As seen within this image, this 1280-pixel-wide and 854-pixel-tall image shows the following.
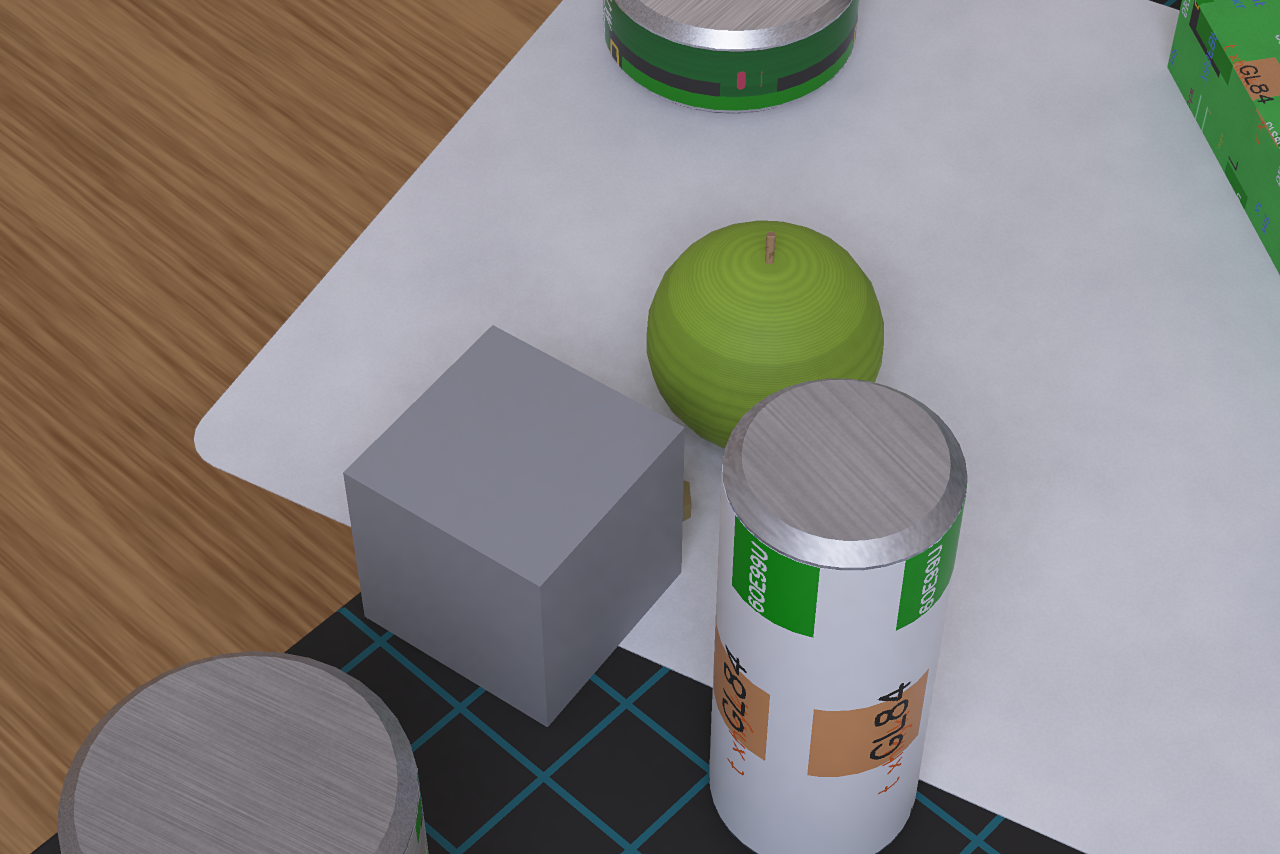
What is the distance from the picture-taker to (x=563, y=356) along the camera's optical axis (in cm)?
71.2

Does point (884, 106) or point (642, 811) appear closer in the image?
point (642, 811)

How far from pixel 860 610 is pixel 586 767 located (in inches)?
5.30

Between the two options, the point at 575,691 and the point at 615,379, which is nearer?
the point at 575,691

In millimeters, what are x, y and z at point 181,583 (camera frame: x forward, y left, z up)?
(1607, 310, -106)

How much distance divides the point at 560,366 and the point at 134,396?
3.746 ft

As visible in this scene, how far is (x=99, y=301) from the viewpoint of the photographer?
5.824 feet

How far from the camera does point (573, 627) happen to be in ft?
2.00

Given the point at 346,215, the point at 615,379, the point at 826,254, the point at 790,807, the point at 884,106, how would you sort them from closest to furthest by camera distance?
1. the point at 790,807
2. the point at 826,254
3. the point at 615,379
4. the point at 884,106
5. the point at 346,215

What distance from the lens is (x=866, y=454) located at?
513mm

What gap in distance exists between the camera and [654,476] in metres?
0.61

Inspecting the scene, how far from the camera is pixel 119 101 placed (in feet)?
6.29

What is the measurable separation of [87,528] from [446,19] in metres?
0.58

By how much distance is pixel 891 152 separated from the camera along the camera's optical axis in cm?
76.9

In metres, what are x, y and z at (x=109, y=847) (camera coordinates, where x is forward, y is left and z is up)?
(0.479, 0.107, -0.085)

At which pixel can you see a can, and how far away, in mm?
[830,613], 511 mm

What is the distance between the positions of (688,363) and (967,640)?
0.350ft

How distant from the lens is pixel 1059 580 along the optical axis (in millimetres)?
658
